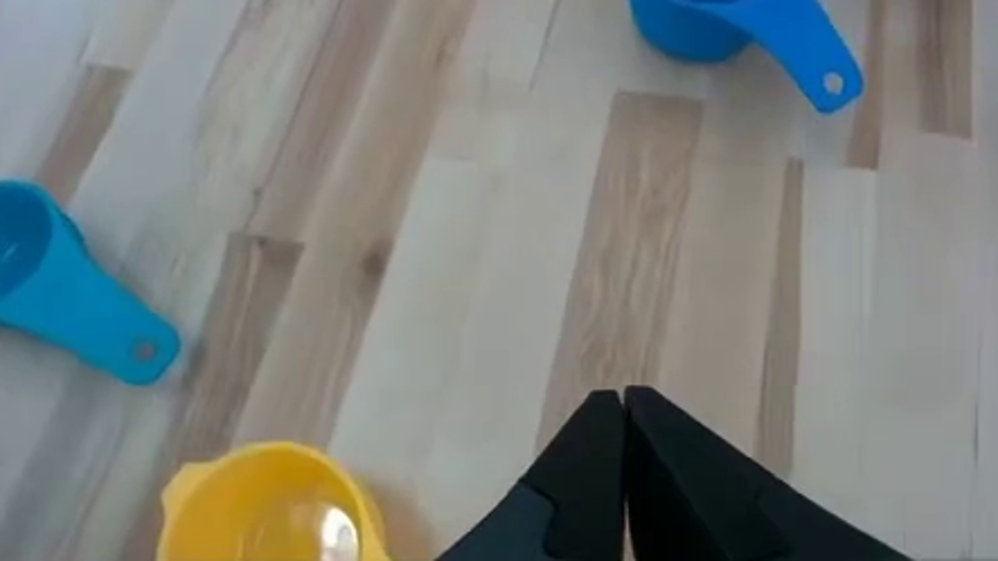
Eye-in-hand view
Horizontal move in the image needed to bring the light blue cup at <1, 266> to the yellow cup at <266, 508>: right.
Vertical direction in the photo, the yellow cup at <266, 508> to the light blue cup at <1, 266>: up.
